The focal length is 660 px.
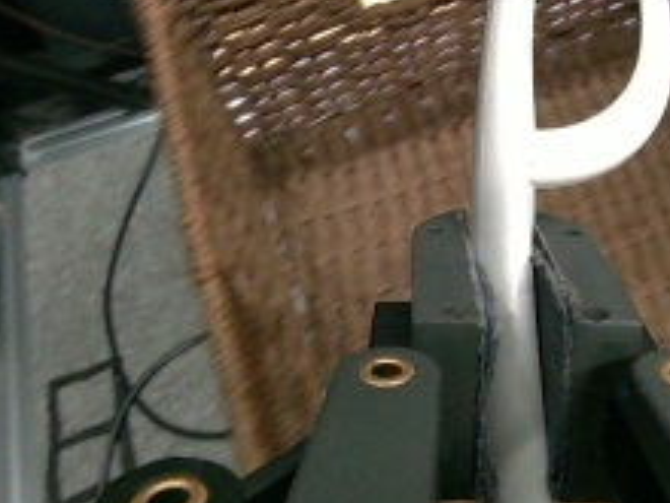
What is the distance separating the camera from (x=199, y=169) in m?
0.235

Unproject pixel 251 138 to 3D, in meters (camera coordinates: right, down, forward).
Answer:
(-0.044, -0.062, 0.373)

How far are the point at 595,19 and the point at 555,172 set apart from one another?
1.004 feet

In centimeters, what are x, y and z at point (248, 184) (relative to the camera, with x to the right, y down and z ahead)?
(-4.0, -3.3, 32.8)

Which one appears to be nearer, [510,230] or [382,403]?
[382,403]

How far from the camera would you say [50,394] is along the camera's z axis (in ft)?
3.308

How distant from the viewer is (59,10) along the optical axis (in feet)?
4.186

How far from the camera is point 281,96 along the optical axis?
0.358 m

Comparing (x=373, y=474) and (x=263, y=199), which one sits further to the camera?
(x=263, y=199)

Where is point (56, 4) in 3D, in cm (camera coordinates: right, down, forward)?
(-49.5, -44.8, 126.7)

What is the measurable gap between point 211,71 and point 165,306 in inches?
30.08

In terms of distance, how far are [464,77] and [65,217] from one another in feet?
3.106

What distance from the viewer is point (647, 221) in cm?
31.6

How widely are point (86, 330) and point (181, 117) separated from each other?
0.881m

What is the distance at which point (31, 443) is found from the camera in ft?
3.205

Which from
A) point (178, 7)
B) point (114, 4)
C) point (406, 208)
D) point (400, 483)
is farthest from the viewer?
point (114, 4)

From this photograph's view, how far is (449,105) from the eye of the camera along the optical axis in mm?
373

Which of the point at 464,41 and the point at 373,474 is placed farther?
the point at 464,41

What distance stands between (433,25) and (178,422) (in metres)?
0.743

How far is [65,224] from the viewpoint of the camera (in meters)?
1.164

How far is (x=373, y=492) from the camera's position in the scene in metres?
0.055

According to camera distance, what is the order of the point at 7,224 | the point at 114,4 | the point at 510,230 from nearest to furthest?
the point at 510,230
the point at 7,224
the point at 114,4

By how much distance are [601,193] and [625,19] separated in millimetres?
119
